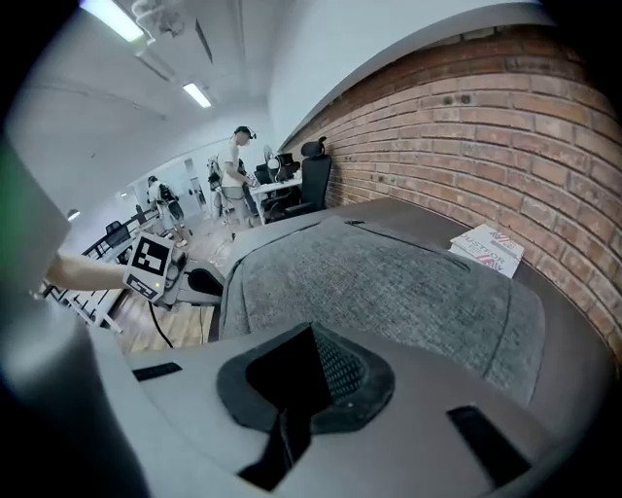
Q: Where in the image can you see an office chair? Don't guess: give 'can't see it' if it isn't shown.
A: [313, 180]
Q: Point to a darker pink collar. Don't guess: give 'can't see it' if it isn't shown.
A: can't see it
